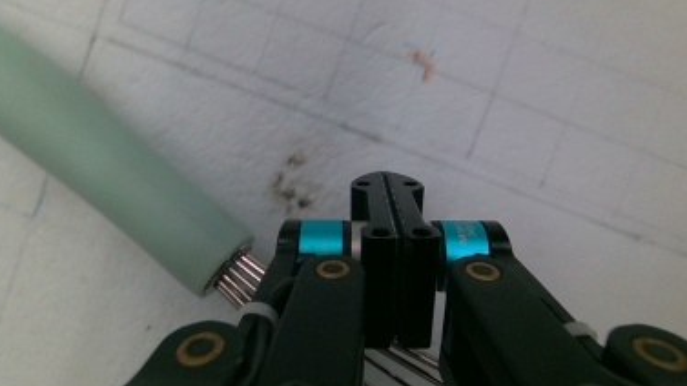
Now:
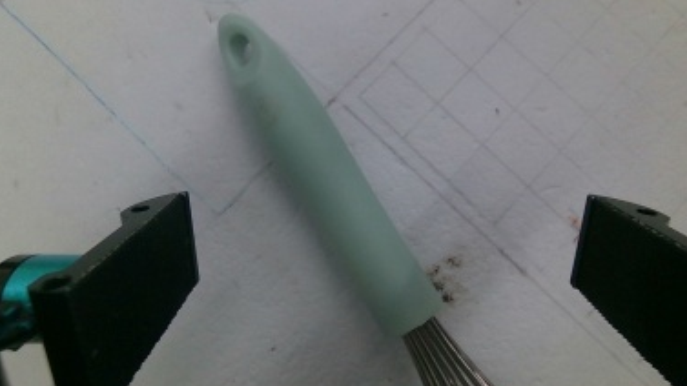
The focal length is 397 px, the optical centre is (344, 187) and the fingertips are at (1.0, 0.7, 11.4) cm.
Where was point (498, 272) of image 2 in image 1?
[349, 151]
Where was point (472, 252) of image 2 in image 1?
[312, 141]
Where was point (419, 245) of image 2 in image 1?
[251, 158]
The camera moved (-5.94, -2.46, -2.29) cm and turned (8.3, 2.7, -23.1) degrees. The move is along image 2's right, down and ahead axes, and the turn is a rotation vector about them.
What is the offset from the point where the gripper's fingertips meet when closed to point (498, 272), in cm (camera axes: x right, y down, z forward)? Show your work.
Same point in image 1: (349, 151)
Lens distortion: small
With the camera's turn undone = (349, 151) rotated by (-8.3, -2.7, 23.1) degrees = (333, 208)
Parallax in x = 333 - 498 = -165 px
Pixels from centre = 333 - 344 = -11 px
Depth = (focal length × move right - pixels from centre × move ahead) / parallax = (397 × (-5.94) - (-11) × (-2.29)) / (-165) = (-2358.18 - 25.19) / (-165) = -2383.37 / (-165) = 14.4 cm
Right of the camera = (x - centre x) × depth / focal length = (498 - 344) × 14.4 / 397 = 5.6 cm
Down from the camera = (y - centre y) × depth / focal length = (272 - 187) × 14.4 / 397 = 3.1 cm
From the fingertips = (right, down, depth) - fingertips = (5.6, 3.1, 14.4) - (1.0, 0.7, 11.4) = (4.6, 2.4, 3.0) cm
Between the fingers? no
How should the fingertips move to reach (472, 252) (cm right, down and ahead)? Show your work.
Same point in image 1: (312, 141)
Lens distortion: small
With the camera's turn undone = (312, 141) rotated by (-8.3, -2.7, 23.1) degrees = (303, 185)
Parallax in x = 303 - 472 = -169 px
Pixels from centre = 303 - 344 = -41 px
Depth = (focal length × move right - pixels from centre × move ahead) / parallax = (397 × (-5.94) - (-41) × (-2.29)) / (-169) = (-2358.18 - 93.89) / (-169) = -2452.07 / (-169) = 14.5 cm
Right of the camera = (x - centre x) × depth / focal length = (472 - 344) × 14.5 / 397 = 4.7 cm
Down from the camera = (y - centre y) × depth / focal length = (252 - 187) × 14.5 / 397 = 2.4 cm
From the fingertips = (right, down, depth) - fingertips = (4.7, 2.4, 14.5) - (1.0, 0.7, 11.4) = (3.7, 1.7, 3.1) cm
Between the fingers? no
